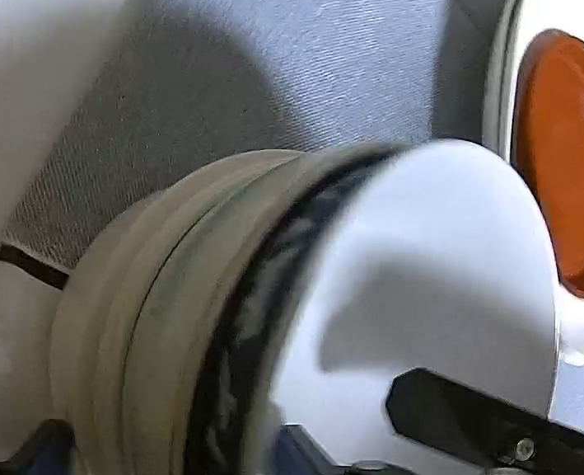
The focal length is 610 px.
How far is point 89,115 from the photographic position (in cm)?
16.9

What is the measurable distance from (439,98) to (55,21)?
166 mm

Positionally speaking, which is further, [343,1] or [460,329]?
[343,1]

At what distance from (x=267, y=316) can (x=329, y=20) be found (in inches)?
5.77

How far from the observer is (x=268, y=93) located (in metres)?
0.203

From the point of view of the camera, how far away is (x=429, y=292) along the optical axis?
0.182 m

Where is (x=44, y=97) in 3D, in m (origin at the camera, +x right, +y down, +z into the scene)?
(-0.068, -0.041, 0.162)

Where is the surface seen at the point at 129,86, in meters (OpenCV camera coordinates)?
(-0.047, -0.046, 0.176)

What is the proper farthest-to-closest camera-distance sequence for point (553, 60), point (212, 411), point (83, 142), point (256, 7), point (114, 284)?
point (553, 60) → point (256, 7) → point (83, 142) → point (114, 284) → point (212, 411)

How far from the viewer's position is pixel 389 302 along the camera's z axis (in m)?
0.180

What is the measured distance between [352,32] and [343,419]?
14.1 cm

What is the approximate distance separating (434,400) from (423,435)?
1.2 centimetres

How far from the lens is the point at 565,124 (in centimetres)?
33.4

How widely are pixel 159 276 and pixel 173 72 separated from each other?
0.081 metres

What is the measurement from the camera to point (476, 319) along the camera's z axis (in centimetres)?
18.6

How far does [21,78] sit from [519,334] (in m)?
0.167

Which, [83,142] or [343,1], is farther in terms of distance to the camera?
[343,1]

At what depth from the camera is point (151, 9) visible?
0.180 meters

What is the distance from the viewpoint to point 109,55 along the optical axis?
174mm

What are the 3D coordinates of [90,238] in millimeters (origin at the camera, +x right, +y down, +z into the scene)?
(-57, 0, 170)

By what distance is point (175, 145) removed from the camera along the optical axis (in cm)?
18.6

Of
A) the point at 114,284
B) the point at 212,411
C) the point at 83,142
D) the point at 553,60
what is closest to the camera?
the point at 212,411
